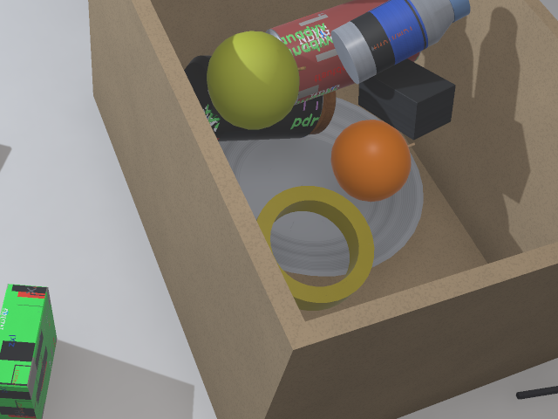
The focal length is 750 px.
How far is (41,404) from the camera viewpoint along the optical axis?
21.16 inches

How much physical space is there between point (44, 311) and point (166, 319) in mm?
125

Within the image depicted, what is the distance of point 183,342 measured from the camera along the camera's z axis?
604 millimetres

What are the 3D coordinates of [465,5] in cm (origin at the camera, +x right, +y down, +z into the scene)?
(14.0, -15.3, 56.9)

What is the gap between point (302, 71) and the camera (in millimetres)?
595

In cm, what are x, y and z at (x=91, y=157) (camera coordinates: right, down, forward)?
(-17.7, -4.9, 69.8)

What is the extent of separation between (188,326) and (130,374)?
5.9 centimetres

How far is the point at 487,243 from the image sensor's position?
2.265 feet

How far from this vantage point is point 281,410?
1.478 feet

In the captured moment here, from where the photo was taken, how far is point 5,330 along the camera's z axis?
495 millimetres

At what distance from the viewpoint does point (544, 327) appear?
1.793 feet

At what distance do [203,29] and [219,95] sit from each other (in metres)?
0.187

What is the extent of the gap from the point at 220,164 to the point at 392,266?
0.290 m

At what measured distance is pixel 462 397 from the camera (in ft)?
2.026

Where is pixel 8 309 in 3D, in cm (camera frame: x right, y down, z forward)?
(-18.6, 6.9, 50.4)

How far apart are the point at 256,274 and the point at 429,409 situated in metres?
0.277

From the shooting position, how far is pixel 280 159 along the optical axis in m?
0.725
